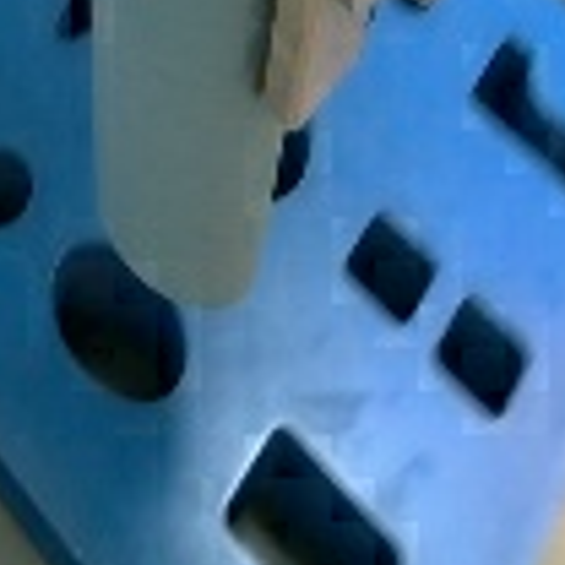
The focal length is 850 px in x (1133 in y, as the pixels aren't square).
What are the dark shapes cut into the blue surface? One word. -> Holes
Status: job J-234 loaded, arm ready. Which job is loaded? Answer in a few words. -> Job J-234
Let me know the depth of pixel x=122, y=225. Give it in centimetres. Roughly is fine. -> About 17 cm
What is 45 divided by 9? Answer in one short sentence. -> 45 divided by 9 is 5.
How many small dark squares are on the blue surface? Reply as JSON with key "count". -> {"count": 2}
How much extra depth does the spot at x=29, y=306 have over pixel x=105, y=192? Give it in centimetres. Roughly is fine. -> About 8 cm
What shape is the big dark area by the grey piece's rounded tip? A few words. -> A rounded oval
